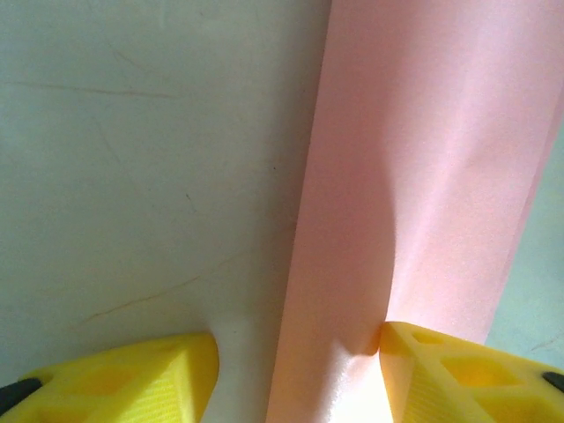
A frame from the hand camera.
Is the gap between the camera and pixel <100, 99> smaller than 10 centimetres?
Yes
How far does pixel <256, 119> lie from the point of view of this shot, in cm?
7.4 centimetres
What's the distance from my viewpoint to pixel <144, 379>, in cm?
6.4 centimetres
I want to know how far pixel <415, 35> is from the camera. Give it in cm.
7.6 centimetres
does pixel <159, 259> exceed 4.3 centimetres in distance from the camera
Yes
